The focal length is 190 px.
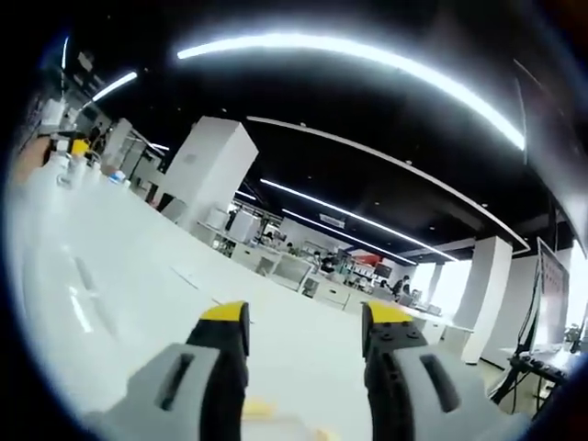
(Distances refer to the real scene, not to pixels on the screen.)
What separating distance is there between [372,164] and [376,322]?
131.54 inches

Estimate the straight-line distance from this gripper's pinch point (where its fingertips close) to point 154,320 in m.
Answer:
0.275

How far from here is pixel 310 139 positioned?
3111mm

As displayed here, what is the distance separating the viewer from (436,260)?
15.045 ft

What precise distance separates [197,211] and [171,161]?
152.4cm

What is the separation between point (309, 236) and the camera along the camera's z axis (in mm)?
4910

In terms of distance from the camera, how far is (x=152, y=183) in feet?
9.979

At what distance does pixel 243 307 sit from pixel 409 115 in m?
2.587

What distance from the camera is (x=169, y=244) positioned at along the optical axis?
65.1cm

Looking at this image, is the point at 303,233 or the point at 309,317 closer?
the point at 309,317

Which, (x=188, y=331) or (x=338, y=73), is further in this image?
(x=338, y=73)

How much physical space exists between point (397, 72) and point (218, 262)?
2.303 metres

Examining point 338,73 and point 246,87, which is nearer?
point 338,73

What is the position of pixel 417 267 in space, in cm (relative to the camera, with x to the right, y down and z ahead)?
(316.3, 130.5, 467.8)

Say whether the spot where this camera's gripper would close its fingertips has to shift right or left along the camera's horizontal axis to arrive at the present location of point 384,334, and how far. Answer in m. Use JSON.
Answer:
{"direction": "right", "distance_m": 0.025}

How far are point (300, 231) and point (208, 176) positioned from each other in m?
2.758

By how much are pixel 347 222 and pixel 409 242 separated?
1.837m

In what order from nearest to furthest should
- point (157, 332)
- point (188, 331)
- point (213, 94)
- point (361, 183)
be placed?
1. point (157, 332)
2. point (188, 331)
3. point (213, 94)
4. point (361, 183)

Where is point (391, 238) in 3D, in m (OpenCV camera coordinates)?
(2.323, 0.455, 4.807)

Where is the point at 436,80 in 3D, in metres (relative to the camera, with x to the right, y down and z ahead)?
(1.158, -1.239, 1.049)

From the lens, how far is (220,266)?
0.783m

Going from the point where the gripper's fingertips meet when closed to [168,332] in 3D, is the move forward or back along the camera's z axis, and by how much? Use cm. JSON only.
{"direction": "forward", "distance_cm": 7.3}

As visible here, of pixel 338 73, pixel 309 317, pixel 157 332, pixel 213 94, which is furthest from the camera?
pixel 213 94

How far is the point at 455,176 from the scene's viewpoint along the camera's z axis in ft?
7.602

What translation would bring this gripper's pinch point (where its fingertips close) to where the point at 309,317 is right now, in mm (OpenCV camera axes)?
(4, 291, 511)

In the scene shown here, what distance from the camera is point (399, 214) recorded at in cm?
406.5

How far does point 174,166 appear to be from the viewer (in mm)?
3022
